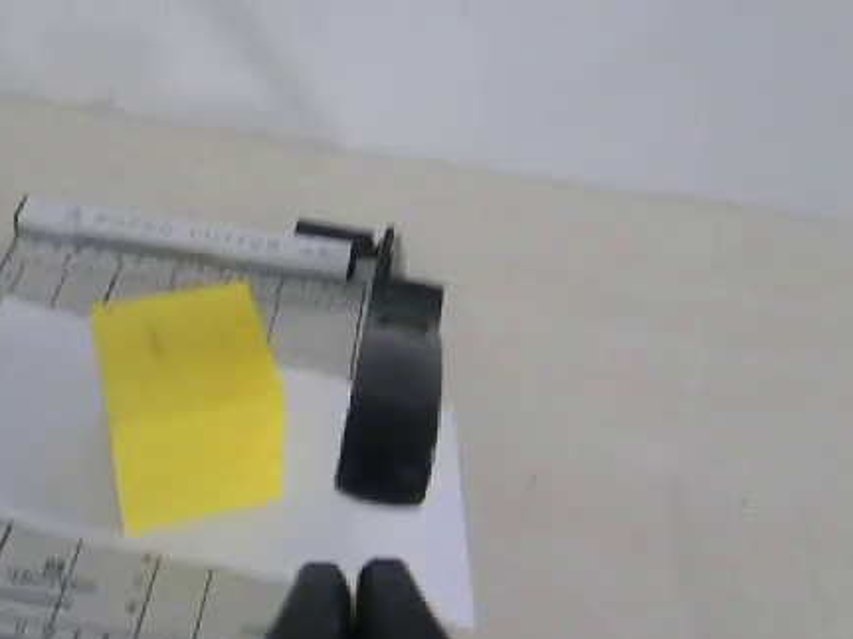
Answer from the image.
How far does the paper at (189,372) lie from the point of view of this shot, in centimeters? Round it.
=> roughly 35 cm
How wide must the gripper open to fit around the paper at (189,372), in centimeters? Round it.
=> roughly 6 cm
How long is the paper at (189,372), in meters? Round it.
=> roughly 0.09 m
